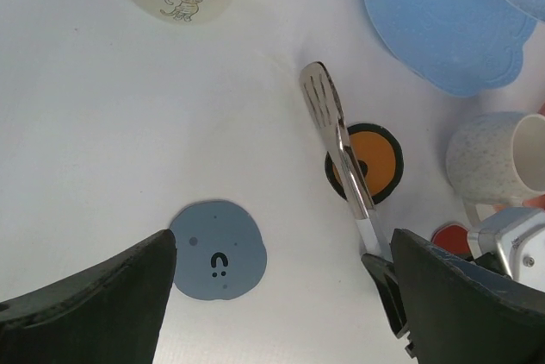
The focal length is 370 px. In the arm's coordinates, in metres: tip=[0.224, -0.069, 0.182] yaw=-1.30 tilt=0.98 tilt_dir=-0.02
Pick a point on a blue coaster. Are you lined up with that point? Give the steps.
Blue coaster: pixel (220, 248)
Spot straight below the gripper: (204, 223)
Error right in the picture ≈ 0.014 m
Error up in the picture ≈ -0.021 m
Picture right, in the arm's axes = (cos(yaw), sin(yaw)) = (cos(-1.30), sin(-1.30)) = (0.267, -0.964)
Picture up, in the arm's axes = (-sin(yaw), cos(yaw)) = (0.964, 0.267)
Move = error right × picture right + error up × picture up = 0.014 × (0.267, -0.964) + (-0.021) × (0.964, 0.267) = (-0.017, -0.019) m
Goal = tip + move = (0.224, -0.069) + (-0.017, -0.019) = (0.207, -0.088) m
Distance to move = √((-0.017)² + (-0.019)²) = 0.025 m
Lined up (within 0.02 m)? 0.025 ≥ 0.02, so no
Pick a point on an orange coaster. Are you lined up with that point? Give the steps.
Orange coaster: pixel (378, 151)
Spot straight below the gripper: (204, 223)
Error right in the picture ≈ 0.176 m
Error up in the picture ≈ 0.070 m
Picture right, in the arm's axes = (cos(yaw), sin(yaw)) = (cos(-1.30), sin(-1.30)) = (0.267, -0.964)
Picture up, in the arm's axes = (-sin(yaw), cos(yaw)) = (0.964, 0.267)
Move = error right × picture right + error up × picture up = 0.176 × (0.267, -0.964) + 0.070 × (0.964, 0.267) = (0.114, -0.151) m
Goal = tip + move = (0.224, -0.069) + (0.114, -0.151) = (0.338, -0.220) m
Distance to move = √(0.114² + (-0.151)²) = 0.189 m
Lined up (within 0.02 m)? 0.189 ≥ 0.02, so no
